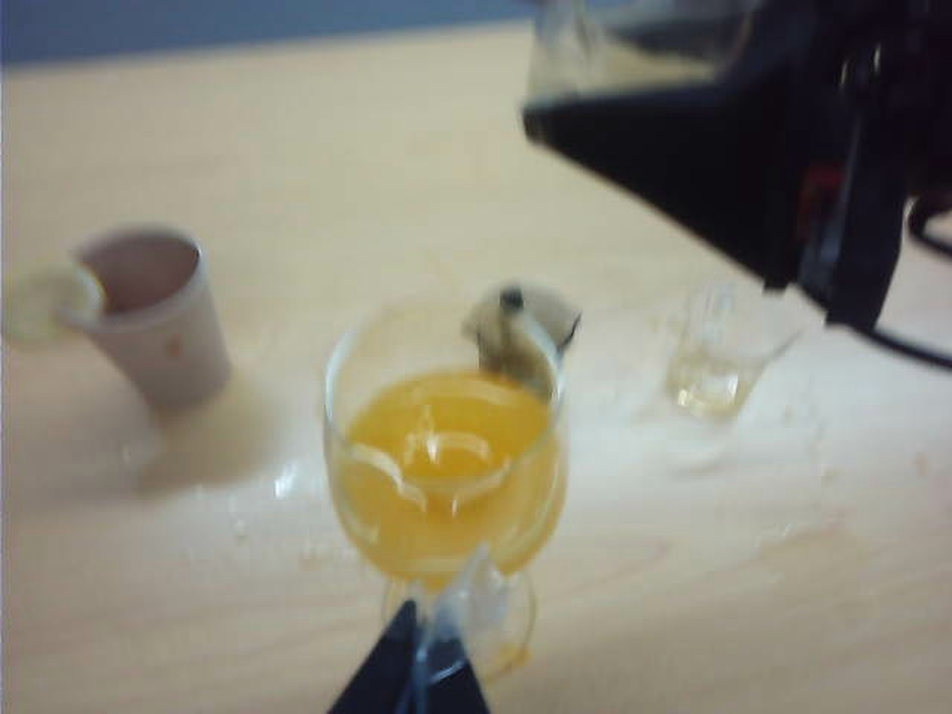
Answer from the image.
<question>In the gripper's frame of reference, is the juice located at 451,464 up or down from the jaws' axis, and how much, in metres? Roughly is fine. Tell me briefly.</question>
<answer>Move the gripper 0.05 meters down.</answer>
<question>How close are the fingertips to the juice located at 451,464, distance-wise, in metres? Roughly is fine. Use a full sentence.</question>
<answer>The straight-line distance between the gripper tips and the juice located at 451,464 is 0.12 meters.</answer>
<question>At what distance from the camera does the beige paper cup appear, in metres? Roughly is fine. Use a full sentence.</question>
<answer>The camera is separated from the beige paper cup by 0.34 meters.</answer>
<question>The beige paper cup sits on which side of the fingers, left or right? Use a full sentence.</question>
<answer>The side of the gripper that the beige paper cup is on is the left.</answer>
